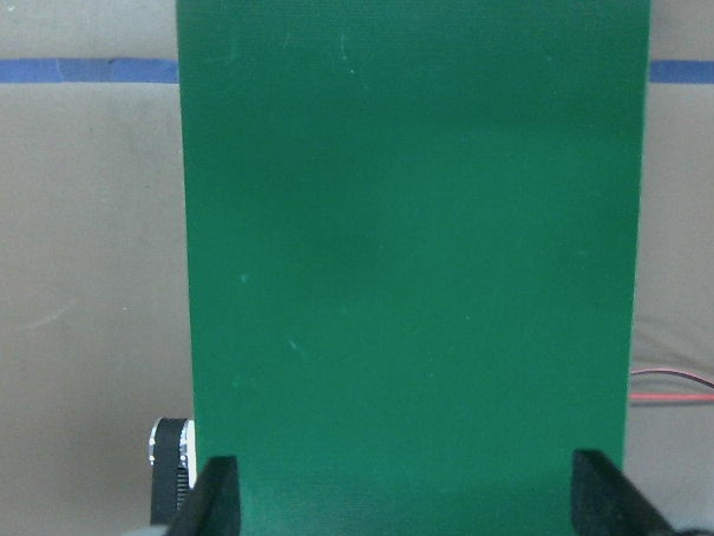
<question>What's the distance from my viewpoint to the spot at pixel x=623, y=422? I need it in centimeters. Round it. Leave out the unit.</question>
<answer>19</answer>
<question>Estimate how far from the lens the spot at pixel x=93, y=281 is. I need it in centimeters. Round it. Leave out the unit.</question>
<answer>26</answer>
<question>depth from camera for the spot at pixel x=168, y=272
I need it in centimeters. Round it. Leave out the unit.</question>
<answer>25</answer>
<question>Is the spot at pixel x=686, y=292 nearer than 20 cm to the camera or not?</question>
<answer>No</answer>
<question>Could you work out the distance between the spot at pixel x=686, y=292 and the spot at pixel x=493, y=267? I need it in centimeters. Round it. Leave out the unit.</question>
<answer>13</answer>
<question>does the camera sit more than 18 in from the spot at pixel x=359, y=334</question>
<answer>No</answer>
